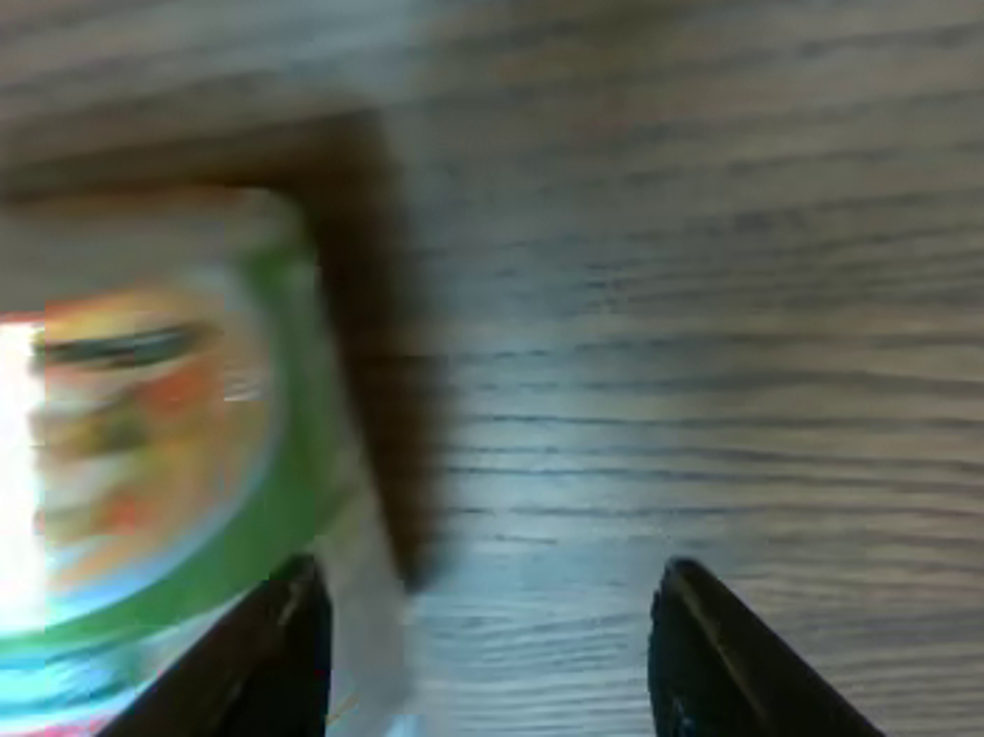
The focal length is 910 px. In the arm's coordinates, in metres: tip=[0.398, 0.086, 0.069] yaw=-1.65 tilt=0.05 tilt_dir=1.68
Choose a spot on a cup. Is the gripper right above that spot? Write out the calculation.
Cup: pixel (49, 486)
Where the gripper would land: (506, 292)
Error right in the picture ~ -0.054 m
Error up in the picture ~ 0.002 m
Picture right, in the arm's axes = (cos(yaw), sin(yaw)) = (cos(-1.65), sin(-1.65)) = (-0.079, -0.997)
Picture up, in the arm's axes = (-sin(yaw), cos(yaw)) = (0.997, -0.079)
Move = error right * picture right + error up * picture up = -0.054 * (-0.079, -0.997) + 0.002 * (0.997, -0.079) = (0.006, 0.054) m
New position = tip + move = (0.398, 0.086) + (0.006, 0.054) = (0.404, 0.140) m
Distance to move = sqrt(0.006**2 + 0.054**2) = 0.054 m
Lined up (within 0.02 m)? 0.054 >= 0.02, so no
